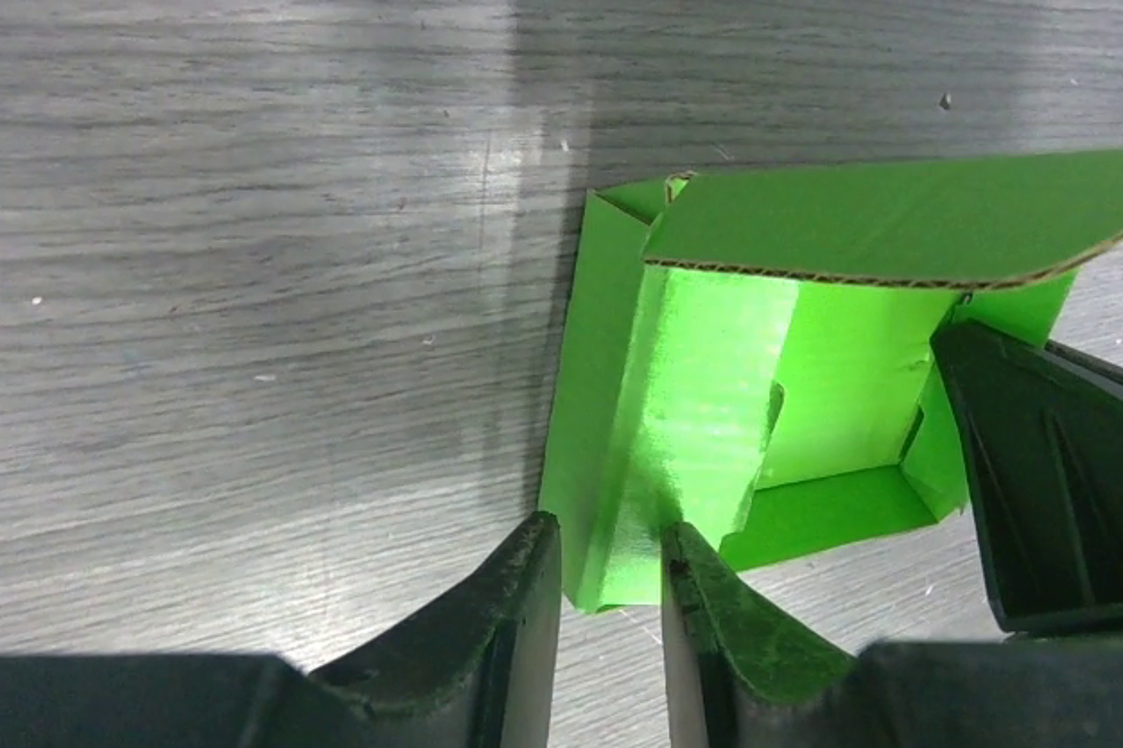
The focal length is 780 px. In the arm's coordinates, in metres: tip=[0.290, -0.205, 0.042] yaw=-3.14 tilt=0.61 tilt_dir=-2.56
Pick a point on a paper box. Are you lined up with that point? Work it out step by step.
Paper box: pixel (754, 413)
Spot straight below the gripper: (606, 527)
Error right in the picture ≈ 0.028 m
Error up in the picture ≈ 0.021 m
Picture right, in the arm's axes = (cos(yaw), sin(yaw)) = (cos(-3.14), sin(-3.14)) = (-1.000, -0.002)
Picture up, in the arm's axes = (-sin(yaw), cos(yaw)) = (0.002, -1.000)
Move = error right × picture right + error up × picture up = 0.028 × (-1.000, -0.002) + 0.021 × (0.002, -1.000) = (-0.028, -0.021) m
Goal = tip + move = (0.290, -0.205) + (-0.028, -0.021) = (0.262, -0.226) m
Length of the move = √((-0.028)² + (-0.021)²) = 0.035 m
Lined up (within 0.02 m)? 0.035 ≥ 0.02, so no
